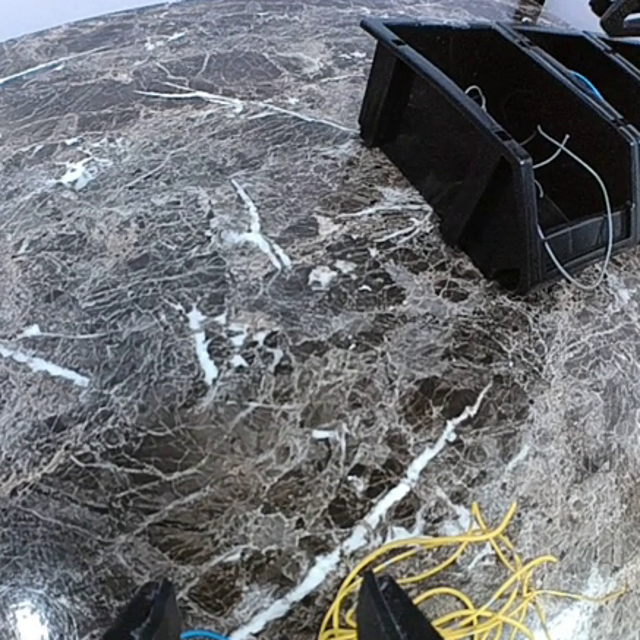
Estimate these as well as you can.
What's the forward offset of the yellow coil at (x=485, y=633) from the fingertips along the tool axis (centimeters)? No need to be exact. The yellow coil at (x=485, y=633): 4cm.
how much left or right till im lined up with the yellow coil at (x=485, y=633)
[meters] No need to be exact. I'd say 0.09m right.
